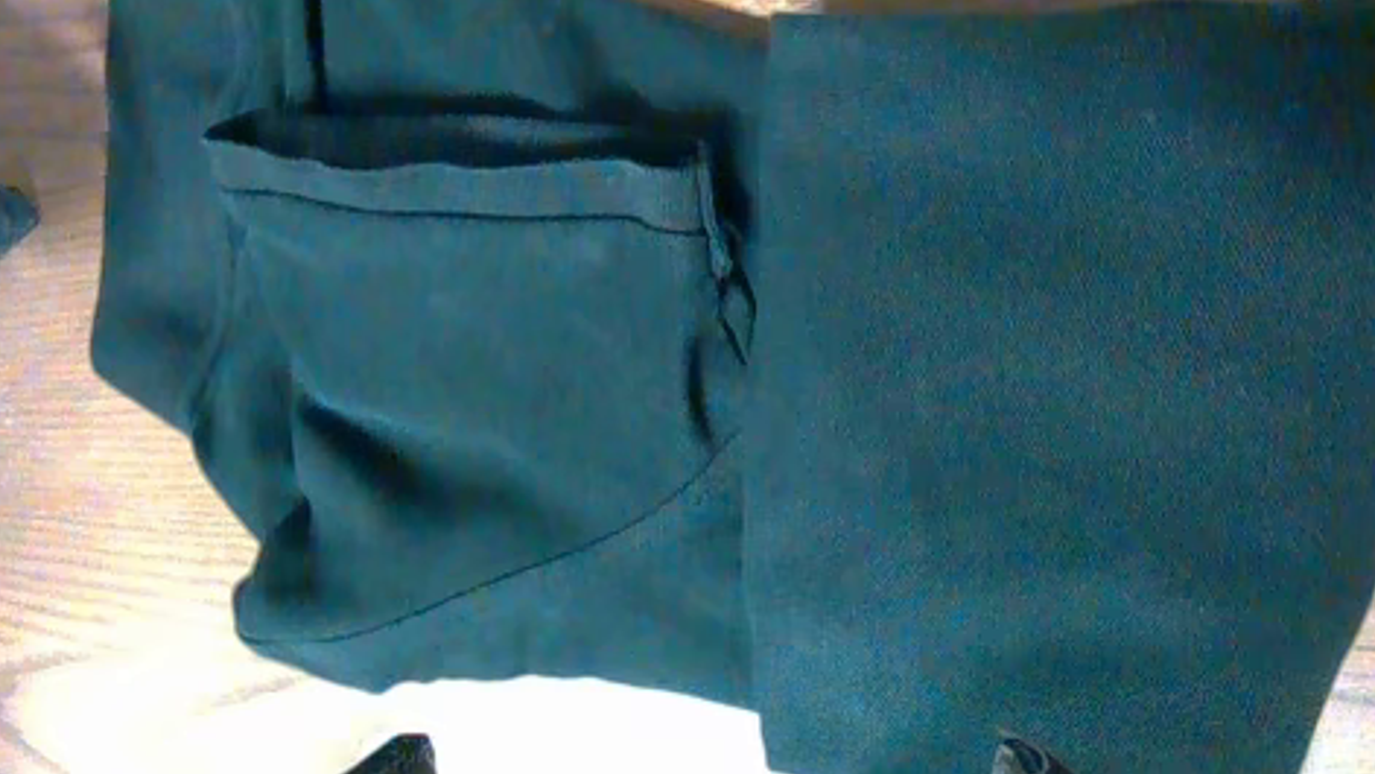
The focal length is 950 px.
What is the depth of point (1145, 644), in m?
0.178
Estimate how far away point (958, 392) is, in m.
0.184
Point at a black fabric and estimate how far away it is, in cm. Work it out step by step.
Position in the image: (824, 378)
Edges: (783, 768), (822, 18)
Span in the image = sqrt((822 - 783)**2 + (768 - 18)**2) = 751 px
Actual span ~ 16.3 cm
Distance from the camera = focal length * actual span / span in the image = 950 * 16.3 / 751 = 20.6 cm
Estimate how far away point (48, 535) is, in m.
0.377
